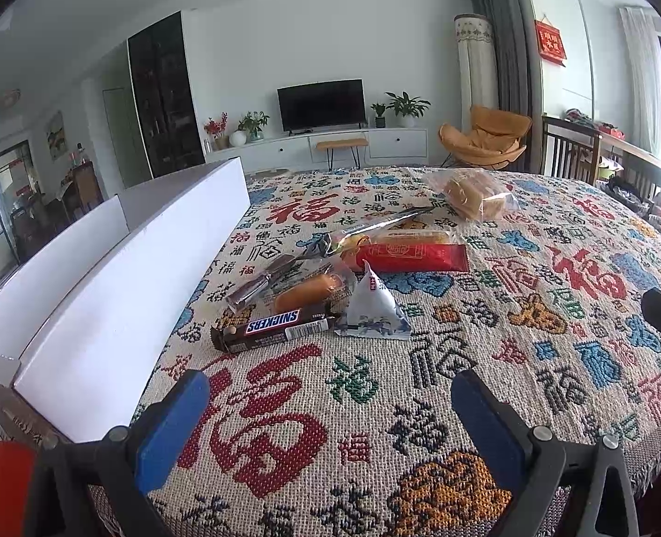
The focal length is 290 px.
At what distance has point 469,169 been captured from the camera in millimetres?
393

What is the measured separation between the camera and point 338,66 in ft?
8.03

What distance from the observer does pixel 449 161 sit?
2.45 m

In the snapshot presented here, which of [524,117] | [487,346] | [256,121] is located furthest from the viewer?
[256,121]

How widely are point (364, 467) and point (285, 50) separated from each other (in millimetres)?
3337

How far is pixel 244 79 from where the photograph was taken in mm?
2523

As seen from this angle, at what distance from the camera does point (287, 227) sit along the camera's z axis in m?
0.43

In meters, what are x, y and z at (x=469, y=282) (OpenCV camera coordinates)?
(0.142, 0.012, 0.269)

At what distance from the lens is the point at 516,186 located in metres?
0.54

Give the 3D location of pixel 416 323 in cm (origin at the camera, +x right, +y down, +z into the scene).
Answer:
(7.3, 4.6, 23.2)

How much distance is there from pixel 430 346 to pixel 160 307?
242 mm

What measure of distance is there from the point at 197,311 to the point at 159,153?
349.3cm

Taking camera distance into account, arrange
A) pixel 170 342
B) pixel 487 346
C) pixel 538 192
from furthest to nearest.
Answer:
pixel 538 192, pixel 170 342, pixel 487 346

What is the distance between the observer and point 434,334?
21.9 centimetres

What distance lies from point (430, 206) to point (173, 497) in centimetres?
48.7

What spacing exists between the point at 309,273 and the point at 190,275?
0.449 ft

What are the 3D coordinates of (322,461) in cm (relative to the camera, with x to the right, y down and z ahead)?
(-0.4, 11.3, 14.1)

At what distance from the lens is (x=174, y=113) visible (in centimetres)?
256.2

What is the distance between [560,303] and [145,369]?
1.294 feet

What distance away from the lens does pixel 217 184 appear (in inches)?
15.18

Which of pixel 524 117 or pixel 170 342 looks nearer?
pixel 170 342

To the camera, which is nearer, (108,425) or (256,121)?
(108,425)

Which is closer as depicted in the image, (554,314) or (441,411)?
(441,411)
